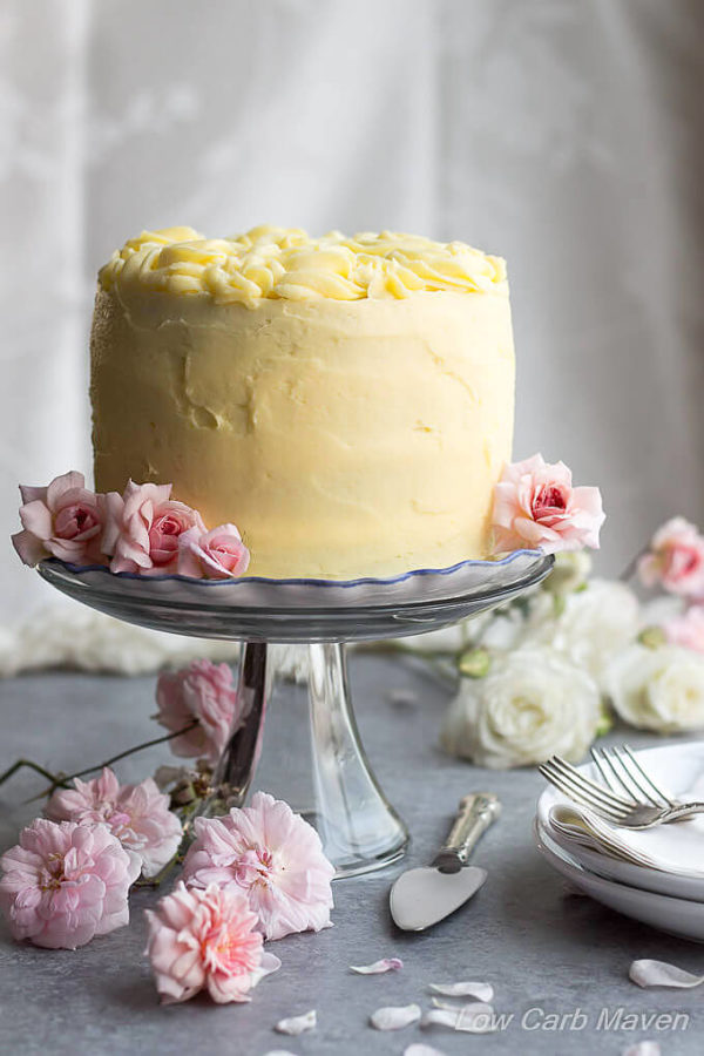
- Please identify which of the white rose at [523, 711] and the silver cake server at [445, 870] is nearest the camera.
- The silver cake server
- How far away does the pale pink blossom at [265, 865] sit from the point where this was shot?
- 81.8 centimeters
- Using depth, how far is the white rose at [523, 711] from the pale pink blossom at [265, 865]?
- 24.9 centimeters
